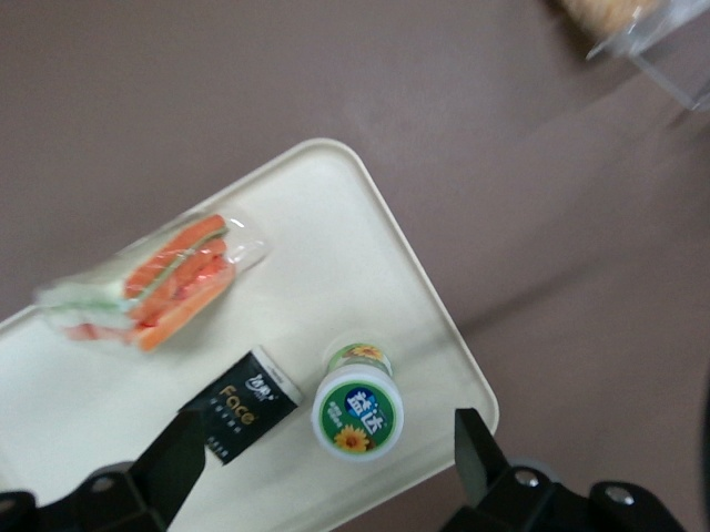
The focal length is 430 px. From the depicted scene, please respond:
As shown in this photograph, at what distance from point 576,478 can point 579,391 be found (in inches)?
2.74

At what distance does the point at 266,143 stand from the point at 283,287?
0.111m

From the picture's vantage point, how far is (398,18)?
0.318m

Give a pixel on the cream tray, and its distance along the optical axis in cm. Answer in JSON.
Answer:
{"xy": [411, 277], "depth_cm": 32.6}

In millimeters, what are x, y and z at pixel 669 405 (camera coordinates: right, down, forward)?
(240, 108, 328)

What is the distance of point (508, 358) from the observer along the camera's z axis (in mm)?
329

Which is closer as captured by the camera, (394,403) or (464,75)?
(394,403)

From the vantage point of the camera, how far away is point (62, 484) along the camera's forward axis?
0.340m

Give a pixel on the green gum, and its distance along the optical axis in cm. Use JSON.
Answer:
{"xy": [358, 415], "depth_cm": 24.7}

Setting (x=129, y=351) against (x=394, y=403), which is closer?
(x=394, y=403)

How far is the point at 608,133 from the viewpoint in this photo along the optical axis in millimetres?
318

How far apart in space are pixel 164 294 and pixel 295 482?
0.187 m

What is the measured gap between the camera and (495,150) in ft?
1.053

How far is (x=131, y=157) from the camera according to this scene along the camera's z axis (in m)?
0.327

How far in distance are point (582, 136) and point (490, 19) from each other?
0.112m

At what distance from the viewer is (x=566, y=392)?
1.082 feet

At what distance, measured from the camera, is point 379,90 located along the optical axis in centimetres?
32.1

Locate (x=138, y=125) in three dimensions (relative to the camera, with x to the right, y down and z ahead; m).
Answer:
(-0.170, -0.109, 0.326)
